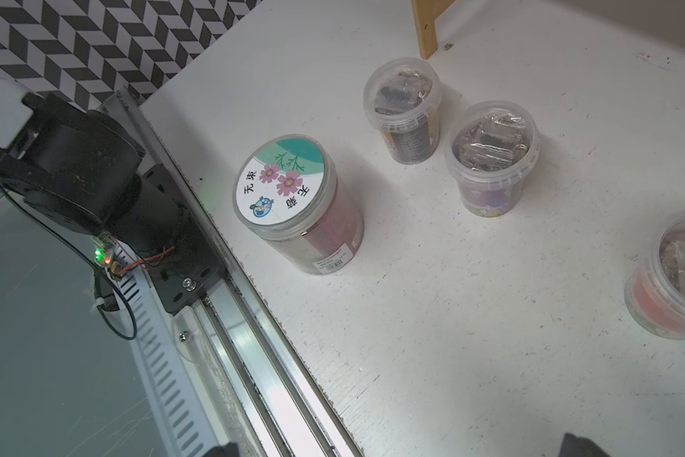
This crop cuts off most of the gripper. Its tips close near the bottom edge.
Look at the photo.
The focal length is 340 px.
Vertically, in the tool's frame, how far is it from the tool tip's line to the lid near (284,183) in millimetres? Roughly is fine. Seen from the wrist camera, the lid near (284,183) sits off the gripper axis vertically, at 21mm up.
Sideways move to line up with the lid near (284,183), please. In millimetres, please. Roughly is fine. The lateral shift required before the jaws line up with the lid near (284,183) is 71mm left.
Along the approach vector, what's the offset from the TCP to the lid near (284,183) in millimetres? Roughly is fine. Only counting the approach direction, the lid near (284,183) is forward of the fingertip plane by 187mm.
